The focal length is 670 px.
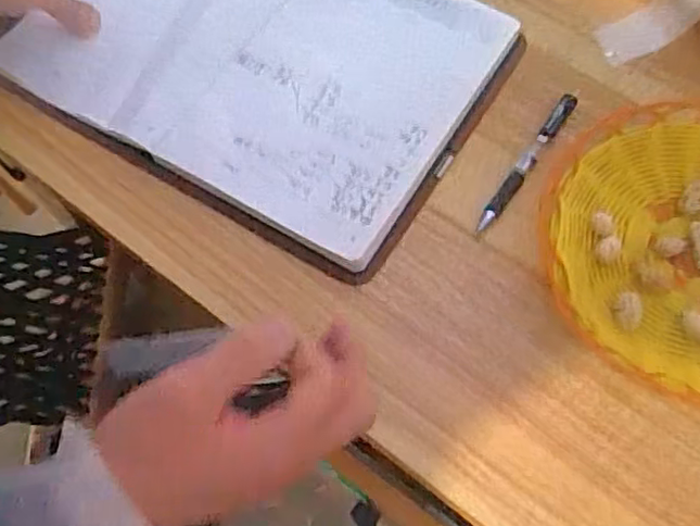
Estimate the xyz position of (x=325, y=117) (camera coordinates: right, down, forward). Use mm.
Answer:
(-18, -104, 478)

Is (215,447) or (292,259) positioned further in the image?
(292,259)

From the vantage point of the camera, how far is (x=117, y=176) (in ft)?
1.571

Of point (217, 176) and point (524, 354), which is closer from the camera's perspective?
point (524, 354)

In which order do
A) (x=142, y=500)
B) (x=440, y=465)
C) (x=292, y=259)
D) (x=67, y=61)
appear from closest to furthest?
(x=142, y=500) → (x=440, y=465) → (x=292, y=259) → (x=67, y=61)

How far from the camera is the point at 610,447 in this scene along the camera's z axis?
39.8 centimetres

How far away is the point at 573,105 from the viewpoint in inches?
19.25

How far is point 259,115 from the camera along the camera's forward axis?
0.482m

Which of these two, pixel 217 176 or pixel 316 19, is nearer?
pixel 217 176

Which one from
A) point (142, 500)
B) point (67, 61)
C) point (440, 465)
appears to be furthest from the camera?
point (67, 61)

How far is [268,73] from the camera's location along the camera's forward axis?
19.56 inches

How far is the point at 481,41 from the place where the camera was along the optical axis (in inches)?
19.98

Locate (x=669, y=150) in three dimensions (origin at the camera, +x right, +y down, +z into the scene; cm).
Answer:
(22.4, -7.9, 45.8)

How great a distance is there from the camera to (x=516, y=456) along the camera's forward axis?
0.396m

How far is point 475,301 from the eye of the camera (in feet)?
1.428

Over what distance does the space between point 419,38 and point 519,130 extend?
0.106 meters

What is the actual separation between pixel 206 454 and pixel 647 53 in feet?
1.439

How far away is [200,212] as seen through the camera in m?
0.467

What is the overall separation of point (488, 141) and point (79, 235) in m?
0.664

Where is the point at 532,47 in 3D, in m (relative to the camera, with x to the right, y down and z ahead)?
(0.148, -0.174, 0.533)

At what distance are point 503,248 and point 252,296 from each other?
17.0 centimetres

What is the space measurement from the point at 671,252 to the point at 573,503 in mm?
176

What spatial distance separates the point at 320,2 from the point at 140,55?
0.477 ft
